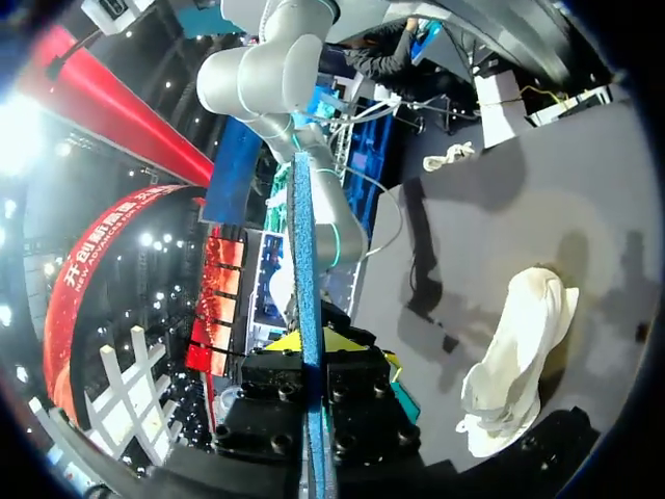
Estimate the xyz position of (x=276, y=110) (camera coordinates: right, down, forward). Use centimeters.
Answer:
(-7.2, -20.7, 27.8)

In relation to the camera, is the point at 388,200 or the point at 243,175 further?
the point at 243,175

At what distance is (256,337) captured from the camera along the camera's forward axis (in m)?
5.936

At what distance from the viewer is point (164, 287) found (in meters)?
4.699

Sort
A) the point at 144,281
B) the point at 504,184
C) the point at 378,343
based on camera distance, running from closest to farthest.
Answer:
the point at 504,184 → the point at 378,343 → the point at 144,281

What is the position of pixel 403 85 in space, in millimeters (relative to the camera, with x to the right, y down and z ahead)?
(505, -1050, 1063)

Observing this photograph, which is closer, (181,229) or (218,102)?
(218,102)

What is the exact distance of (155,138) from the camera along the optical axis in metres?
2.889

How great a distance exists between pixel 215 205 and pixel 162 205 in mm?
3324

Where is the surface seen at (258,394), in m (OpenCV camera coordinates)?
(-0.024, 0.053, 0.065)

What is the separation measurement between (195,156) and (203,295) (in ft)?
13.097

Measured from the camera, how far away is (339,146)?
2321mm

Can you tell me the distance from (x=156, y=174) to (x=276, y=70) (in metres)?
5.452

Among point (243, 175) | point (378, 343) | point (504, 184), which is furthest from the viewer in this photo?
point (243, 175)

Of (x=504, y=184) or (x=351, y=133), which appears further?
(x=351, y=133)

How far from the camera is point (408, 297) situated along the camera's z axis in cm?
58.4

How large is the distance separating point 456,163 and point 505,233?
0.241 m

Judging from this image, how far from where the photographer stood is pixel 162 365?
13.574 ft

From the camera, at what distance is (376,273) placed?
0.858 metres

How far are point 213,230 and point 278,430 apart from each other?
687.4 centimetres

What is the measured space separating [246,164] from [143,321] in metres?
4.801

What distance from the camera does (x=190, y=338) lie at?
5608mm

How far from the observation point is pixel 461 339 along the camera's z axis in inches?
13.51
